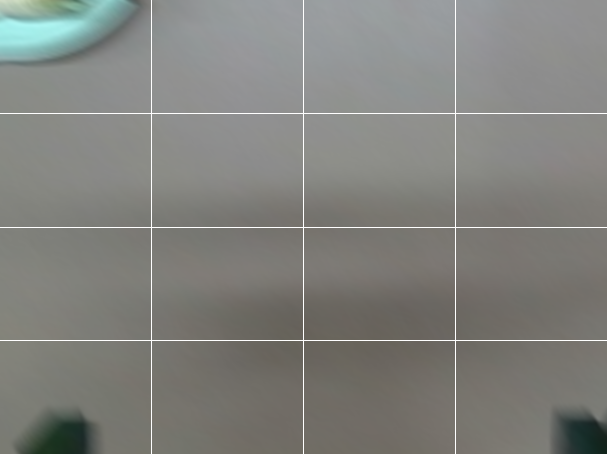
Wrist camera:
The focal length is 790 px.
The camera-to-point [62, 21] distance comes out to 54 cm.
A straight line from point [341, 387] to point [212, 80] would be 24 cm long.
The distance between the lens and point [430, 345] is 58 cm.
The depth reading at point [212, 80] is 55 cm.
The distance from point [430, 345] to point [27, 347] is 29 cm.
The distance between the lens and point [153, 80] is 55 cm.
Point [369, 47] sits 54 cm from the camera.
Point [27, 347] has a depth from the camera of 60 cm.
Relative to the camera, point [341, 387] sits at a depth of 60 cm.
